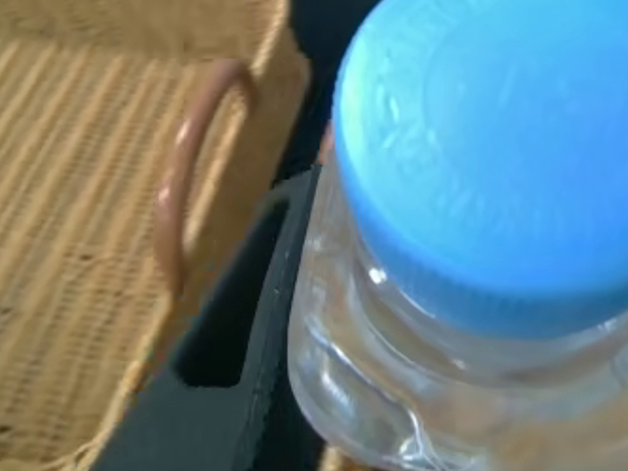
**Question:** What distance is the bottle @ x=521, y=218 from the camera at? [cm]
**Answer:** The bottle @ x=521, y=218 sits about 6.3 centimeters away.

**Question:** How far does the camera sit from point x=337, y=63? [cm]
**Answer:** About 43.4 centimeters from the camera.

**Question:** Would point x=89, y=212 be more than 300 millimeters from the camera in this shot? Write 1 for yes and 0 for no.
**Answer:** 1

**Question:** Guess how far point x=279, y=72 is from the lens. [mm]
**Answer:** About 383 millimeters.

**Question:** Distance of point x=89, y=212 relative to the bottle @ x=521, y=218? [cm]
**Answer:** Best guess: 39.7 centimeters.

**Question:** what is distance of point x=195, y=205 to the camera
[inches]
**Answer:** About 12.8 inches.

